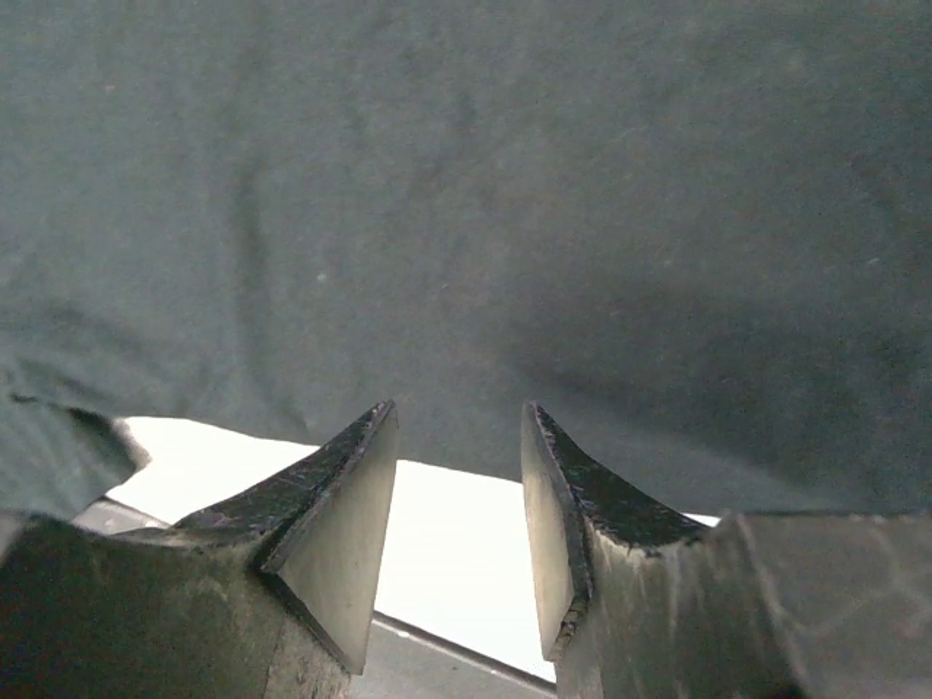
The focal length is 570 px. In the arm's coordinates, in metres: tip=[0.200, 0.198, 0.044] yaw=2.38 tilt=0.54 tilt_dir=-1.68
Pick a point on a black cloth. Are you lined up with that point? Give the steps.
Black cloth: pixel (642, 217)
Spot straight below the gripper: (501, 357)
Error right in the picture ≈ 0.036 m
Error up in the picture ≈ 0.047 m
Picture right, in the arm's axes = (cos(yaw), sin(yaw)) = (cos(2.38), sin(2.38)) = (-0.724, 0.690)
Picture up, in the arm's axes = (-sin(yaw), cos(yaw)) = (-0.690, -0.724)
Move = error right × picture right + error up × picture up = 0.036 × (-0.724, 0.690) + 0.047 × (-0.690, -0.724) = (-0.058, -0.009) m
Target = tip + move = (0.200, 0.198) + (-0.058, -0.009) = (0.142, 0.189) m
Length of the move = √((-0.058)² + (-0.009)²) = 0.059 m
Lined up (within 0.02 m)? 0.059 ≥ 0.02, so no
